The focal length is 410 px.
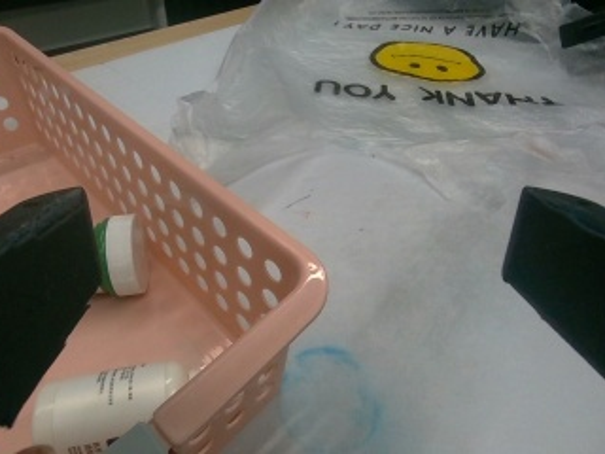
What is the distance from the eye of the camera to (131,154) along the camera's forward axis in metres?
0.19

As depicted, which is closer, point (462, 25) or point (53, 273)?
point (53, 273)

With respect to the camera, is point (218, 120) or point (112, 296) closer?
point (112, 296)

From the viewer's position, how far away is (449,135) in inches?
13.67

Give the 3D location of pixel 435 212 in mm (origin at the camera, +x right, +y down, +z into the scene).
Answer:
(88, -9, 277)

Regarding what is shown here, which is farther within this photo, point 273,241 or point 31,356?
point 273,241

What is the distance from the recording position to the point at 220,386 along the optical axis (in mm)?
100

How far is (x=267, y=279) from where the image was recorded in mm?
149

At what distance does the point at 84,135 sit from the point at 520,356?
0.26 meters

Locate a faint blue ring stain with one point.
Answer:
(331, 388)

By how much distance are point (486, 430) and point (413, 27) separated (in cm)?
46.8

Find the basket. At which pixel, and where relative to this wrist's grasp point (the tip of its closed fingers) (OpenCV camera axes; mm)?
(259, 256), offset (-15, 15, 38)

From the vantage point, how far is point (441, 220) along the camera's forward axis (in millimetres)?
272

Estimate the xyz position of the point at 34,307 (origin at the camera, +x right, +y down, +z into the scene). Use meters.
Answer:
(-0.042, 0.013, 0.062)

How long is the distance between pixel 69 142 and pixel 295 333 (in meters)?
0.21

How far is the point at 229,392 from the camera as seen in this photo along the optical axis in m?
0.10

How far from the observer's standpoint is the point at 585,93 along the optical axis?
0.41 m

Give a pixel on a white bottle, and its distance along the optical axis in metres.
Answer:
[108, 401], 0.143 metres

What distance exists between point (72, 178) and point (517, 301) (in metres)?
0.29

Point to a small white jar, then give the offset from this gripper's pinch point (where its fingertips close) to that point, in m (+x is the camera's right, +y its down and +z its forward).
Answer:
[116,254], offset (-0.085, 0.017, 0.076)

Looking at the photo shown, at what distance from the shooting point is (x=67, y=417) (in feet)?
0.46
